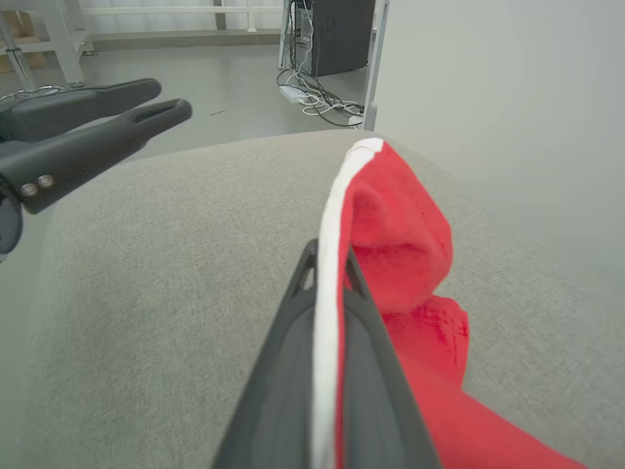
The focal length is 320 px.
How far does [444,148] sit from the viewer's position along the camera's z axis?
0.79m

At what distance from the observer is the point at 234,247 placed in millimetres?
300

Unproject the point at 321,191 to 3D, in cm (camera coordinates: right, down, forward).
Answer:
(1.1, -5.2, 37.5)

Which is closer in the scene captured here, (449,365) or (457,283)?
(449,365)

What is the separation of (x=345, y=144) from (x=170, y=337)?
14.63 inches

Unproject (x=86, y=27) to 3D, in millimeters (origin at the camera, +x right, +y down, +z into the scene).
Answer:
(-1617, -1481, 2264)

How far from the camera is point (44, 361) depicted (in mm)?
220

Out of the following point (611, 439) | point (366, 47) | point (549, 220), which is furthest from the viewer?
point (366, 47)

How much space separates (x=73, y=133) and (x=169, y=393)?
0.16 metres

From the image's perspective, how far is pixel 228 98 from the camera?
5.699 ft

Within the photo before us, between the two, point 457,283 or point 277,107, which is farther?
point 277,107

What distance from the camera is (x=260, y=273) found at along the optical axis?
0.28 meters

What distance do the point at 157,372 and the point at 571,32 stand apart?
719 mm

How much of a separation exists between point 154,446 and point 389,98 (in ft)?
3.22

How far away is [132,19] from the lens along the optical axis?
2357 millimetres

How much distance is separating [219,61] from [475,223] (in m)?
2.48

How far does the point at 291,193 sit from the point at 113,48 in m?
2.85

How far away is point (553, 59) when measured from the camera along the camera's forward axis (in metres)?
0.51

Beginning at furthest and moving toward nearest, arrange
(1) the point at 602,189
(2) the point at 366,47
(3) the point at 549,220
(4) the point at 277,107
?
(2) the point at 366,47 → (4) the point at 277,107 → (3) the point at 549,220 → (1) the point at 602,189

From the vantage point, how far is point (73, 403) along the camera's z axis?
0.655ft

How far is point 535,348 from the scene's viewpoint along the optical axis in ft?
0.74

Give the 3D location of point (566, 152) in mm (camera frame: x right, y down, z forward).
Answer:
(449, -146, 524)

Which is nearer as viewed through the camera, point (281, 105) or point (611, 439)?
point (611, 439)
